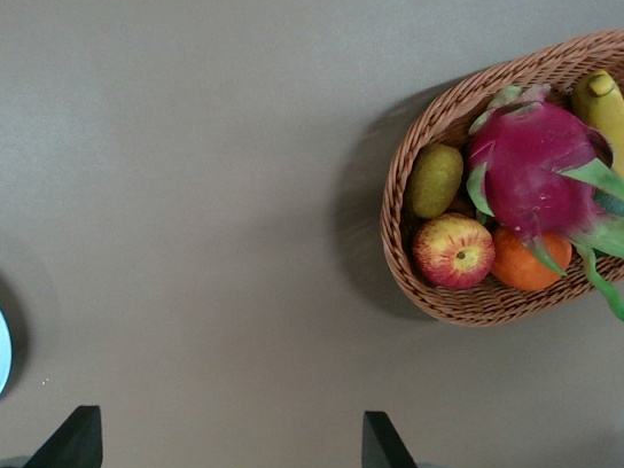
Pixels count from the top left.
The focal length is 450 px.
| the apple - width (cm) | 7.6 |
